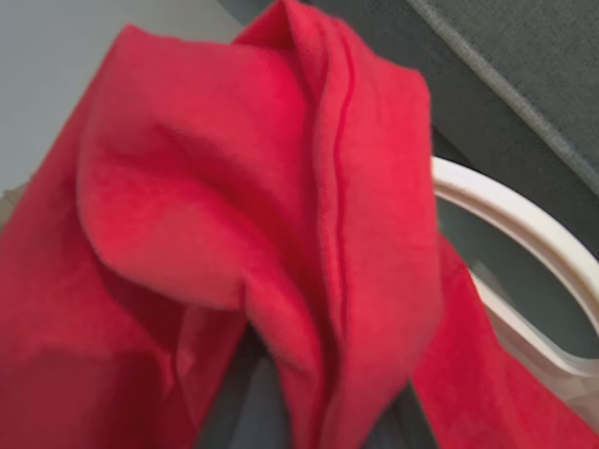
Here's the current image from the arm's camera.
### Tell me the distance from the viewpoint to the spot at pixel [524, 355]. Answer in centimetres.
Depth: 16.3 centimetres.

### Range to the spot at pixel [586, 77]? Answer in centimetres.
19.5 centimetres.

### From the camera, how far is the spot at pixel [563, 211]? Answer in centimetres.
The spot at pixel [563, 211] sits about 26.1 centimetres away.

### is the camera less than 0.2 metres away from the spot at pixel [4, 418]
Yes.

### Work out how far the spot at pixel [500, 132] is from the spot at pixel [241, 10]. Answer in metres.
Roughly 0.200 metres in a straight line.

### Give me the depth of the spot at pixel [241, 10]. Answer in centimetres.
32.8 centimetres.

